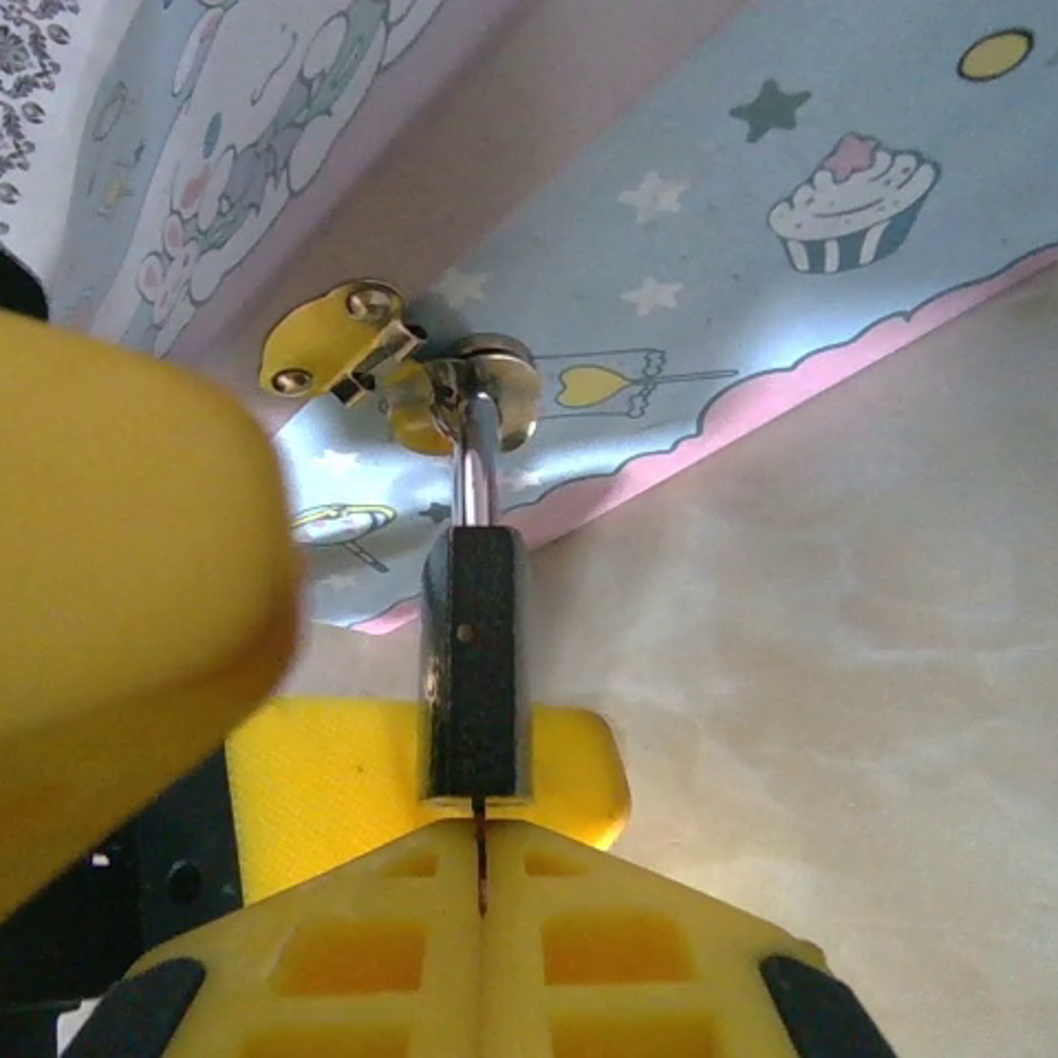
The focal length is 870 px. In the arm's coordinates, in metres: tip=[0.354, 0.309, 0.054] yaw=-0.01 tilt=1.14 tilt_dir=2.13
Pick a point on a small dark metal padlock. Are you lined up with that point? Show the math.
Small dark metal padlock: pixel (477, 673)
Where the gripper would land if it went straight down: (709, 877)
Offset right in the picture ≈ 0.009 m, after correcting for the viewing angle (in raw pixels, the point is left of the landing spot)
Offset up in the picture ≈ 0.018 m
Picture right, in the arm's axes = (cos(yaw), sin(yaw)) = (cos(-0.01), sin(-0.01)) = (1.000, -0.010)
Picture up, in the arm's axes = (-sin(yaw), cos(yaw)) = (0.010, 1.000)
Move = offset right * picture right + offset up * picture up = 0.009 * (1.000, -0.010) + 0.018 * (0.010, 1.000) = (0.009, 0.018) m
New position = tip + move = (0.354, 0.309) + (0.009, 0.018) = (0.363, 0.327) m
Distance to move = sqrt(0.009^2 + 0.018^2) = 0.02012 m
Lined up (within 0.02 m)? 0.02012 >= 0.02, so no
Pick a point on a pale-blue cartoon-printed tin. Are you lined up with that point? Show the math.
Pale-blue cartoon-printed tin: pixel (691, 241)
Where the gripper would land if it went straight down: (709, 877)
Offset right in the picture ≈ 0.037 m, after correcting for the viewing angle (in raw pixels, the point is left of the landing spot)
Offset up in the picture ≈ 0.060 m
Picture right, in the arm's axes = (cos(yaw), sin(yaw)) = (cos(-0.01), sin(-0.01)) = (1.000, -0.010)
Picture up, in the arm's axes = (-sin(yaw), cos(yaw)) = (0.010, 1.000)
Move = offset right * picture right + offset up * picture up = 0.037 * (1.000, -0.010) + 0.060 * (0.010, 1.000) = (0.038, 0.060) m
New position = tip + move = (0.354, 0.309) + (0.038, 0.060) = (0.392, 0.369) m
Distance to move = sqrt(0.038^2 + 0.060^2) = 0.071 m
Lined up (within 0.02 m)? 0.071 >= 0.02, so no
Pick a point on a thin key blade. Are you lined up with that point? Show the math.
Thin key blade: pixel (481, 847)
Where the gripper would land if it went straight down: (709, 877)
Offset right in the picture ≈ 0.009 m, after correcting for the viewing angle (in raw pixels, the point is left of the landing spot)
Offset up in the picture ≈ 0.000 m
Picture right, in the arm's axes = (cos(yaw), sin(yaw)) = (cos(-0.01), sin(-0.01)) = (1.000, -0.010)
Picture up, in the arm's axes = (-sin(yaw), cos(yaw)) = (0.010, 1.000)
Move = offset right * picture right + offset up * picture up = 0.009 * (1.000, -0.010) + 0.000 * (0.010, 1.000) = (0.009, 0.000) m
New position = tip + move = (0.354, 0.309) + (0.009, 0.000) = (0.363, 0.309) m
Distance to move = sqrt(0.009^2 + 0.000^2) = 0.009 m
Lined up (within 0.02 m)? 0.009 < 0.02, so yes
